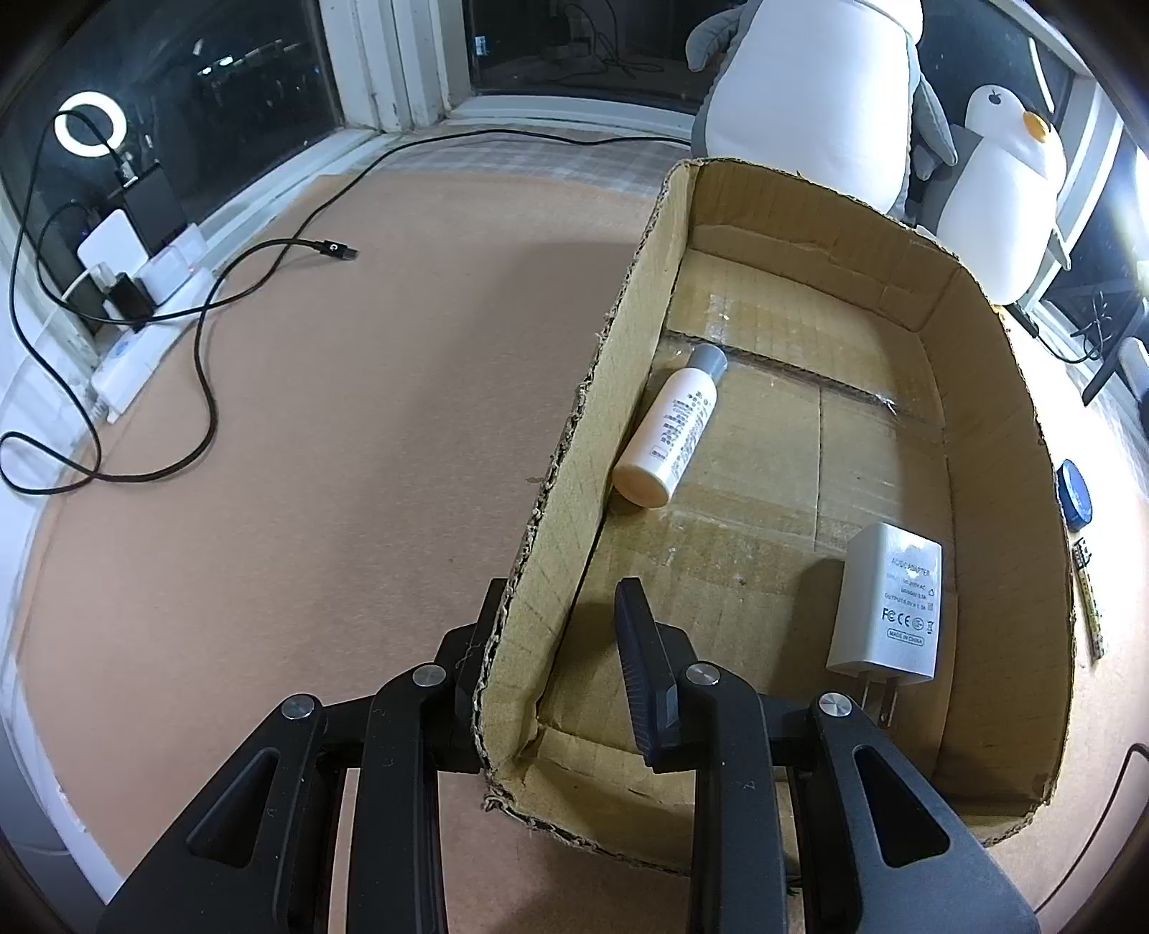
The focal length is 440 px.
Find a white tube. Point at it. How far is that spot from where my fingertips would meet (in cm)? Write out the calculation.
Where the fingertips would meet: pixel (562, 591), depth ≈ 13.1 cm
White tube: pixel (652, 465), depth ≈ 13.0 cm
Forward = object depth − fingertip depth = 13.0 − 13.1 = -0.1 cm
Right of the fingertips ≈ 2.7 cm
Down from the fingertips ≈ -3.8 cm
Total distance = √(forward² + right² + down²) = √((-0.1)² + 2.7² + (-3.8)²) = 4.7 cm
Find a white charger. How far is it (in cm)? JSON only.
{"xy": [887, 623], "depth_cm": 9.8}
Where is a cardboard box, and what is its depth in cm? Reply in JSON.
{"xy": [871, 394], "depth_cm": 16.9}
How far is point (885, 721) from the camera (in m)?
0.103
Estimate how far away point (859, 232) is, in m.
0.169
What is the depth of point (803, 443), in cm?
15.7
